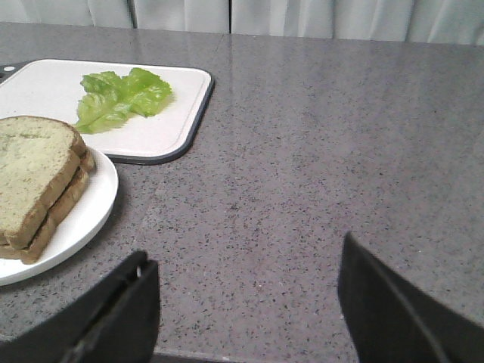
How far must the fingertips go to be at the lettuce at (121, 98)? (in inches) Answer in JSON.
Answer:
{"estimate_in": 17.3}
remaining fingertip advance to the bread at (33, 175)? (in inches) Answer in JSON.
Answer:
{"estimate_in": 7.8}
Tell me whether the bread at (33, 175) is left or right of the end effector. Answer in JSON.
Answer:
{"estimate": "left"}
